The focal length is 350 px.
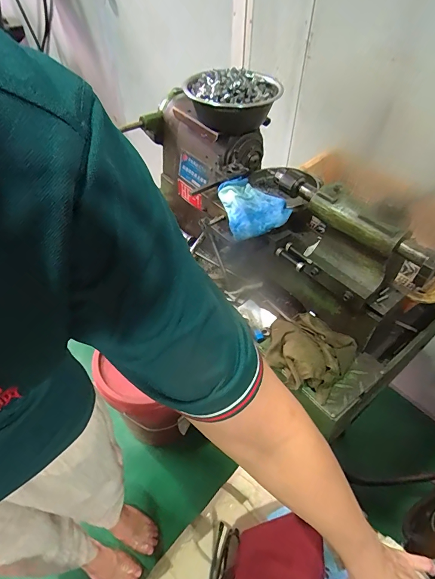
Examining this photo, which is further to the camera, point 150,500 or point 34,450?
point 150,500

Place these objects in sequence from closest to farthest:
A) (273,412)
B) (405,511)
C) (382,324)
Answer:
(273,412), (382,324), (405,511)

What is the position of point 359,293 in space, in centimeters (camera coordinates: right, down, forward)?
(22.1, 0.7, 55.0)

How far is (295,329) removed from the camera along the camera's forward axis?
606 millimetres

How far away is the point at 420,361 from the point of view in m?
1.142

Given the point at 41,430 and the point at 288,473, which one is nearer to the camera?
the point at 288,473

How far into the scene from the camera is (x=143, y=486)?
3.545ft

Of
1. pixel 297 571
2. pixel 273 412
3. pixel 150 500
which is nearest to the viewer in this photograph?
pixel 273 412

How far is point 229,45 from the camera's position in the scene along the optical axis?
1.205 meters

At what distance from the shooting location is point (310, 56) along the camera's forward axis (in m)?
0.966

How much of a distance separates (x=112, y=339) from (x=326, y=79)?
1.016 metres

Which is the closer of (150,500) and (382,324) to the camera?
(382,324)

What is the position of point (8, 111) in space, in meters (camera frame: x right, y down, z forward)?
(-0.072, -0.061, 0.121)

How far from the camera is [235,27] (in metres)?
1.150

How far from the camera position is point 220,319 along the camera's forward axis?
0.215m

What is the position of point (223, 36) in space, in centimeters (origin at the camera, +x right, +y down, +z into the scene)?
(1.9, -86.6, 120.8)

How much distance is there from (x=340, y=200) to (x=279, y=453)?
1.314 feet

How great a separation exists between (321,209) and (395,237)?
0.125m

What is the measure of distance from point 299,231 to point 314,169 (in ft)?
0.846

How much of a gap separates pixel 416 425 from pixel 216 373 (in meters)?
1.269

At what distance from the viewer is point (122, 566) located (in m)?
0.938

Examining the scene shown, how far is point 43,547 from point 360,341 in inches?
27.79

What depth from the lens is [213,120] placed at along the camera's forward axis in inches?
25.94
